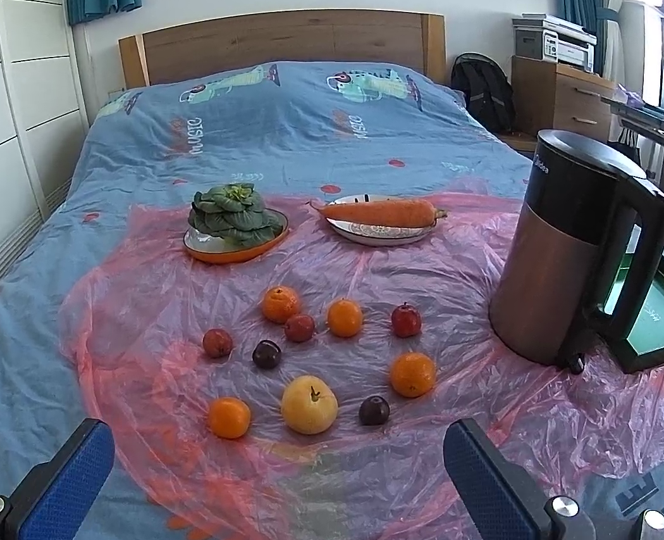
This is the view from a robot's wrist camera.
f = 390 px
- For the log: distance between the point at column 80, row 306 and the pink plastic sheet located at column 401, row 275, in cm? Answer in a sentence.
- Measured point to point, the point at column 80, row 306 and the pink plastic sheet located at column 401, row 275 are 43.0 cm apart.
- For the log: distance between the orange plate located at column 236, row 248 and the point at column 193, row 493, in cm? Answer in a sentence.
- Measured point to point, the orange plate located at column 236, row 248 and the point at column 193, row 493 are 37.8 cm apart.
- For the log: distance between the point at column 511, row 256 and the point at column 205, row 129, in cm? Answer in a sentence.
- Measured point to point, the point at column 511, row 256 and the point at column 205, row 129 are 103.0 cm apart.
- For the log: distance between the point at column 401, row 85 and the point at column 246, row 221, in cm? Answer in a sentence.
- Measured point to point, the point at column 401, row 85 and the point at column 246, row 221 are 110.9 cm apart.
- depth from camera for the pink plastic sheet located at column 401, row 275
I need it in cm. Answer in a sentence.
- In this image, the depth of the pink plastic sheet located at column 401, row 275 is roughly 51.2 cm.
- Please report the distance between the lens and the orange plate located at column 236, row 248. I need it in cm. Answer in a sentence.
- The orange plate located at column 236, row 248 has a depth from the camera of 56.9 cm.
